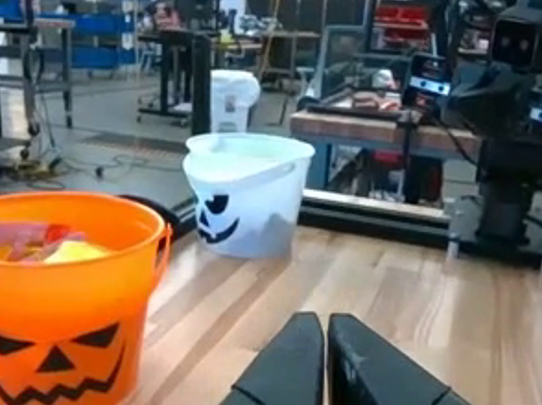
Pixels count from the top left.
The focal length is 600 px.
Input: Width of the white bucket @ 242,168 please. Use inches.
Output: Close to 5 in.
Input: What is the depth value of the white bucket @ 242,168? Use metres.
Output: I'd estimate 0.64 m.
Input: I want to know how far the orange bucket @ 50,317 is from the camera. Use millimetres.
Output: 339 mm.
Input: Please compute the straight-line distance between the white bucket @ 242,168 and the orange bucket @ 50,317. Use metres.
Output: Roughly 0.33 m in a straight line.
